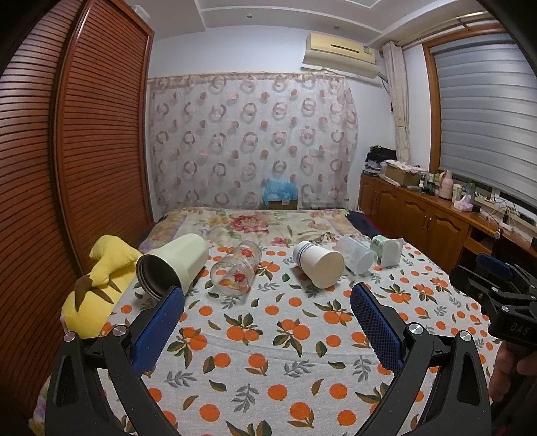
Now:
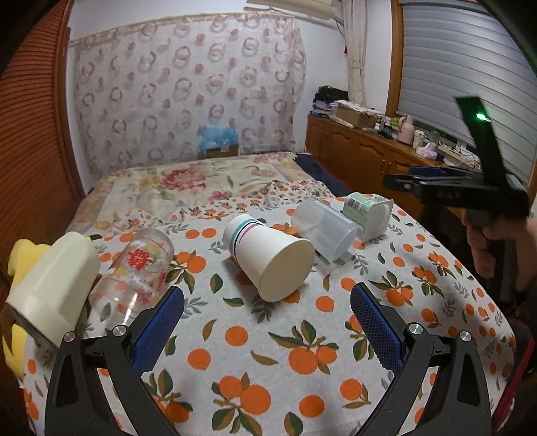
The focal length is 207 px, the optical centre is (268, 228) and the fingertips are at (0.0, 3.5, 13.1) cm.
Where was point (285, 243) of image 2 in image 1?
[328, 253]
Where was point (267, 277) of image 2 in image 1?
[316, 270]
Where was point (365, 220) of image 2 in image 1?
[382, 251]
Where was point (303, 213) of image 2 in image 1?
[343, 247]
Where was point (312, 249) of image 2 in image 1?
[343, 260]
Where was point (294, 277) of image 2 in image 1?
[331, 277]
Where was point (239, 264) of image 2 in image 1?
[302, 266]
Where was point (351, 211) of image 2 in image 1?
[375, 247]
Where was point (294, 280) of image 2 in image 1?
[331, 278]
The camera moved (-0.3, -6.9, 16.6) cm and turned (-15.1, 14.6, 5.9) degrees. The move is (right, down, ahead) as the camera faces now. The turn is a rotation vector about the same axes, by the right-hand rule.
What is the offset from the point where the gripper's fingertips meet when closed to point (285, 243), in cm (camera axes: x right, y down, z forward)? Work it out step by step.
In image 1: (328, 253)
Lens distortion: small
Corrected for the turn = (328, 253) rotated by (15.1, -14.6, -5.9) degrees = (273, 195)
Shift in y = 195 - 243 = -48 px
Pixels from centre = 195 - 228 = -33 px
Depth = (focal length · move down - pixels from centre · move ahead) / shift = (207 · (-6.9) - (-33) · 16.6) / (-48) = (-1428.3 - (-547.8)) / (-48) = -880.5 / (-48) = 18.3 cm
Right of the camera = (x - centre x) · depth / focal length = (285 - 268) · 18.3 / 207 = 1.5 cm
Down from the camera = (y - centre y) · depth / focal length = (243 - 228) · 18.3 / 207 = 1.3 cm
From the fingertips = (right, down, depth) - fingertips = (1.5, 1.3, 18.3) - (0.0, 3.5, 13.1) = (1.5, -2.2, 5.2) cm
Would closing now pinch that exact spot? no
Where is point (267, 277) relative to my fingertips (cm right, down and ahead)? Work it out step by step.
In image 1: (316, 270)
Lens distortion: small
Corrected for the turn = (316, 270) rotated by (15.1, -14.6, -5.9) degrees = (263, 212)
Shift in y = 212 - 277 = -65 px
Pixels from centre = 212 - 228 = -16 px
Depth = (focal length · move down - pixels from centre · move ahead) / shift = (207 · (-6.9) - (-16) · 16.6) / (-65) = (-1428.3 - (-265.6)) / (-65) = -1162.7 / (-65) = 17.9 cm
Right of the camera ≈ 0.0 cm
Down from the camera ≈ 4.4 cm
From the fingertips = (right, down, depth) - fingertips = (0.0, 4.4, 17.9) - (0.0, 3.5, 13.1) = (0.0, 0.9, 4.8) cm
Would closing now pinch that exact spot? no
